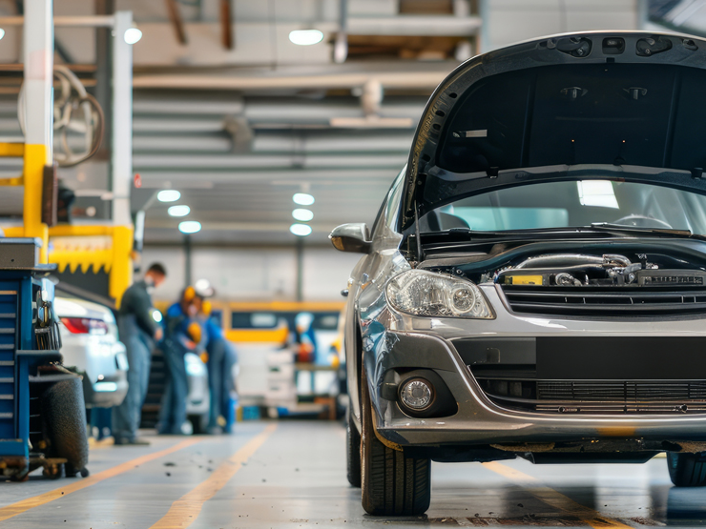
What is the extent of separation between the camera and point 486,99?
4.73 metres

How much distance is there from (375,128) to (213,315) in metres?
6.09

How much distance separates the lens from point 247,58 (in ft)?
65.8

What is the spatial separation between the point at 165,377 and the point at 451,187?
10035 mm

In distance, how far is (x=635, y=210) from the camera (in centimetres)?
519

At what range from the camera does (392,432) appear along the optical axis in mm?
4048

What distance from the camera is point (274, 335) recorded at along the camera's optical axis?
79.4 feet

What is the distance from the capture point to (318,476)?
7.06 metres

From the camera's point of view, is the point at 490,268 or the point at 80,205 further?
the point at 80,205

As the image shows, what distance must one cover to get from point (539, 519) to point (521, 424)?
0.78 metres

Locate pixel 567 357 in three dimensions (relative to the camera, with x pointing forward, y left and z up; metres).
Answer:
(4.00, -0.76, -0.33)

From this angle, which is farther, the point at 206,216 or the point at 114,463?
the point at 206,216

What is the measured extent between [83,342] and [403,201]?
4.21 m

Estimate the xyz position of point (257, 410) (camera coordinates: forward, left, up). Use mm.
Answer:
(24440, 2099, -3193)

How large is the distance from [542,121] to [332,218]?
23.8m

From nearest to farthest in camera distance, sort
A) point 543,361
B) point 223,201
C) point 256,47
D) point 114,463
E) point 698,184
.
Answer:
point 543,361 < point 698,184 < point 114,463 < point 256,47 < point 223,201

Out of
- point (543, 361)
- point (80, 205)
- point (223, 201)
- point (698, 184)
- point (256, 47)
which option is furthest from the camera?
point (223, 201)

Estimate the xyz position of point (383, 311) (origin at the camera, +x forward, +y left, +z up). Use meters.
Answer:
(4.21, -0.11, -0.18)

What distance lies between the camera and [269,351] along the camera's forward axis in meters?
23.9

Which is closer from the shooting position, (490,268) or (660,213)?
(490,268)

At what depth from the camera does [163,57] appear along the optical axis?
66.1 ft

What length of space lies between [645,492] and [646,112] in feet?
6.92

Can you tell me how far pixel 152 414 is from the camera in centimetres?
1559
